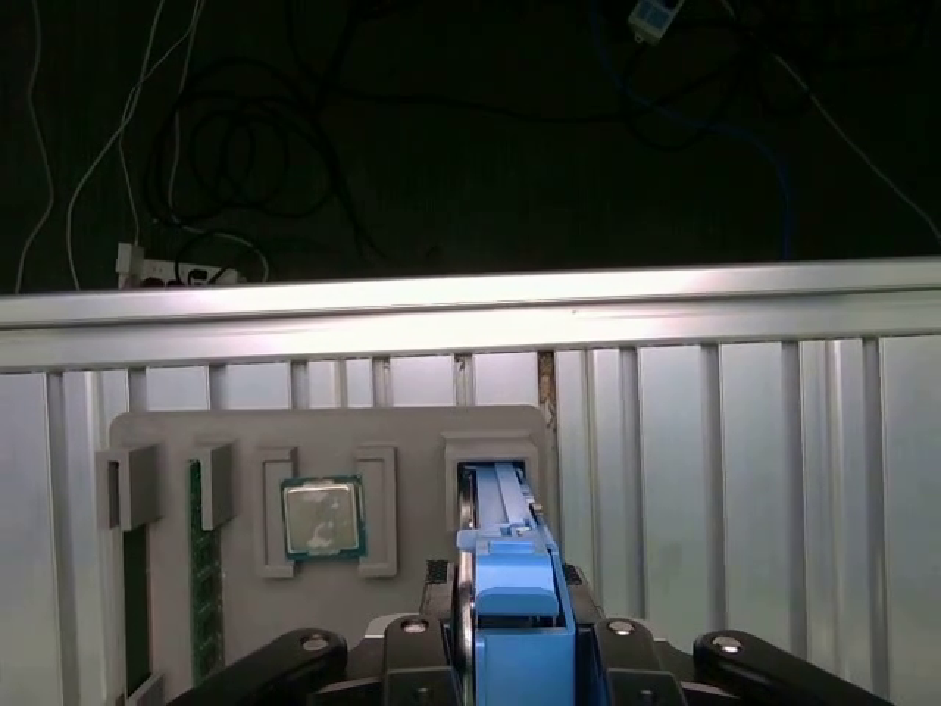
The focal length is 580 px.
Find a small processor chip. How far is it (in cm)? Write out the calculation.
Pixel: (321, 506)
Edges: (320, 478), (326, 556)
Apparent size = √((326 − 320)² + (556 − 478)²) = 78 px
Physical size ≈ 3.6 cm
Depth = focal length × physical size / apparent size = 580 × 3.6 / 78 = 26.8 cm
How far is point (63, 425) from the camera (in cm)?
28.1
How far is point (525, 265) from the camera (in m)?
1.103
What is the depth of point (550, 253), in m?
1.102
